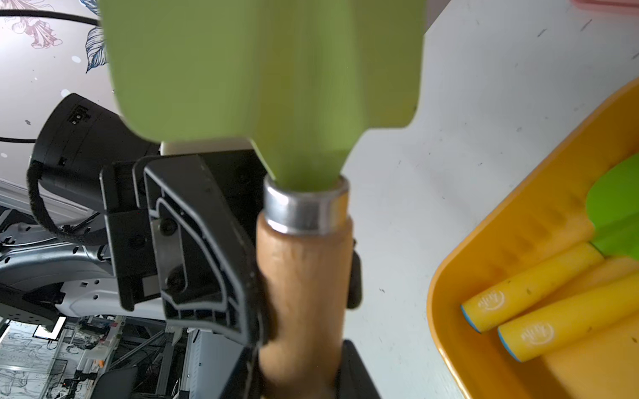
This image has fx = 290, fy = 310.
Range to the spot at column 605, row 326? 21.4 centimeters
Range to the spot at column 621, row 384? 20.6 centimeters
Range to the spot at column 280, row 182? 6.1 centimeters
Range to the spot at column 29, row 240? 26.3 centimeters
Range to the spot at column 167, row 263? 10.8 centimeters
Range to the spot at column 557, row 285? 23.5 centimeters
